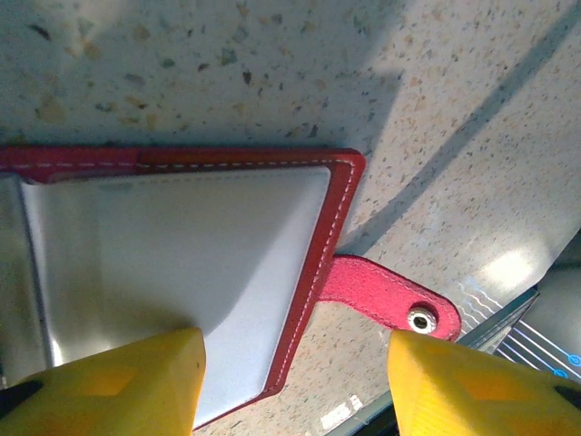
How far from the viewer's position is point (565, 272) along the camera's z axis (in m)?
0.493

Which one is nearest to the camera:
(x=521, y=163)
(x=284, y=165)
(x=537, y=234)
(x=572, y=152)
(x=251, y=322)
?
(x=284, y=165)

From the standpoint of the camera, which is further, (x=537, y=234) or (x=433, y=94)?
(x=537, y=234)

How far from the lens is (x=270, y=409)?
6.71 inches

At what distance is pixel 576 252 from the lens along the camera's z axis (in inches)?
18.57

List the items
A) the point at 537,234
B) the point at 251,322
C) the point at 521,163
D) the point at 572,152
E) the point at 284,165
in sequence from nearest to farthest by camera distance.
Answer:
the point at 284,165
the point at 251,322
the point at 521,163
the point at 572,152
the point at 537,234

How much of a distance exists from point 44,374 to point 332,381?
0.167 metres

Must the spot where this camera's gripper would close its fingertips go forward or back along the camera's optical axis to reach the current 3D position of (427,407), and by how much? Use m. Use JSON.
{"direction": "back", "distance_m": 0.026}

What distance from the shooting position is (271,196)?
0.269 feet

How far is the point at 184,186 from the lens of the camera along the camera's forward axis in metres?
0.068

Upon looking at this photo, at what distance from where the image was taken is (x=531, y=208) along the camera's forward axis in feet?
0.827

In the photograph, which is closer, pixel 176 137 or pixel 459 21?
pixel 176 137

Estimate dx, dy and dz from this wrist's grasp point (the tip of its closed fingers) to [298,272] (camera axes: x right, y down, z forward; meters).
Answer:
(0.001, -0.018, 0.011)

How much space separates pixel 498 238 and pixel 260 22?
23.9 cm

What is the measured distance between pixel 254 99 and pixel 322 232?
0.043 meters

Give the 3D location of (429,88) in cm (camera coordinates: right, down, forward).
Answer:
(4.2, -3.9, 10.6)

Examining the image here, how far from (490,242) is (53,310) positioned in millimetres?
248

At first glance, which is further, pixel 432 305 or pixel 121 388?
pixel 432 305

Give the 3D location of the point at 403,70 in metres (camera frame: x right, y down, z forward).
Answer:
(0.030, -0.040, 0.095)

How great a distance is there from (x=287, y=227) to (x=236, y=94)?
0.035 m

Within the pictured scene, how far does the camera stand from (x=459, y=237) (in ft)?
0.640

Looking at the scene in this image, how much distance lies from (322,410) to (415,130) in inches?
7.28

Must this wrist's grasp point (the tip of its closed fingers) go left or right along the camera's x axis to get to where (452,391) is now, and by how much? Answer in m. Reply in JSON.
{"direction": "right", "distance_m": 0.027}

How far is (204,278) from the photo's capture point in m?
0.084

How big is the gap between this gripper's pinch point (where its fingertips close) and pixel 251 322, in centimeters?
1.8

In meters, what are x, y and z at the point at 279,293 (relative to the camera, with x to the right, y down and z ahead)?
(-0.003, 0.023, 0.105)

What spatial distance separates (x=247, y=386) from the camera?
0.125m
